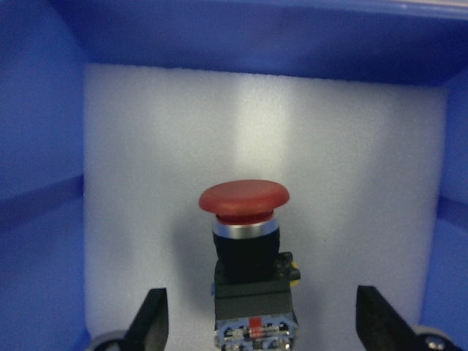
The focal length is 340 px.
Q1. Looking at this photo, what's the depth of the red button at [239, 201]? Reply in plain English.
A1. The red button at [239, 201] appears at a camera distance of 14.1 cm.

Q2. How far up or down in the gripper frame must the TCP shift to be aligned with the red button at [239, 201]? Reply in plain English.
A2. In the wrist view, the vertical jog that puts the tool tip in line with the red button at [239, 201] is 4.9 cm up.

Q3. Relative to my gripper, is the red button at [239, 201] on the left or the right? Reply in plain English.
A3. Relative to my fingers, the red button at [239, 201] is on my left.

